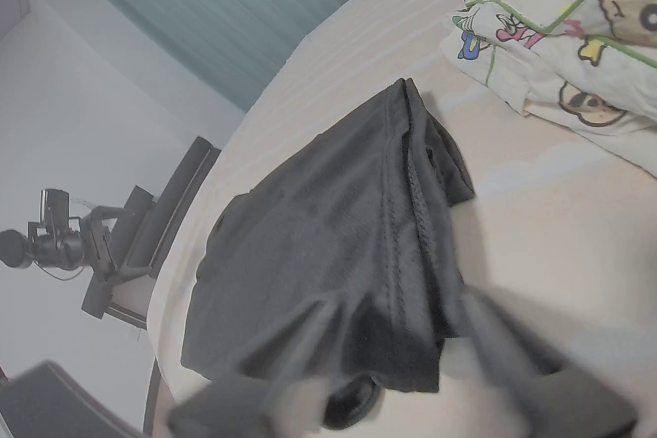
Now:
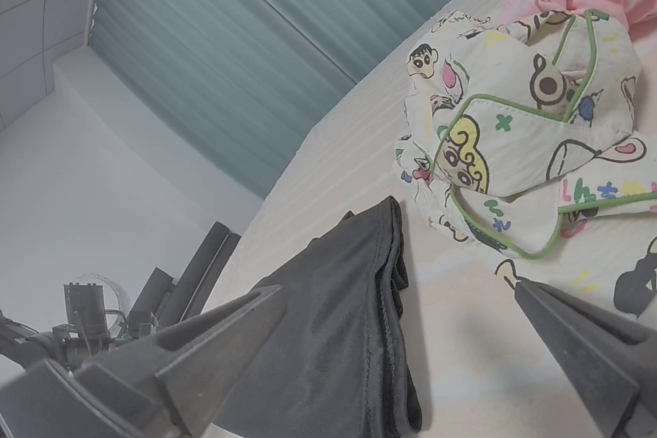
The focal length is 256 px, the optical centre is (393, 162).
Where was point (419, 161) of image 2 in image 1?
[506, 21]
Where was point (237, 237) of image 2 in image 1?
[217, 151]
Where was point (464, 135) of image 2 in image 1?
out of view
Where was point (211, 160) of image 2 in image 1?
[193, 72]
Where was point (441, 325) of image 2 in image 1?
[571, 256]
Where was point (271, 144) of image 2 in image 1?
[259, 55]
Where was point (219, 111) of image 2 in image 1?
[204, 18]
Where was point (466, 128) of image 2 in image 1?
out of view
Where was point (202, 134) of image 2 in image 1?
[184, 44]
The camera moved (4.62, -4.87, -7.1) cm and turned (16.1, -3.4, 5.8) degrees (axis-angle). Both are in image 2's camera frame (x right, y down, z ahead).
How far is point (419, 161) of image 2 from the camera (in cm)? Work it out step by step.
Match in image 1: (506, 21)
Lens distortion: too large to triangulate
Depth ≈ 20.8 cm
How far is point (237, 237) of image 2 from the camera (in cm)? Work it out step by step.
Match in image 1: (217, 151)
Lens distortion: too large to triangulate
Depth ≈ 208.1 cm
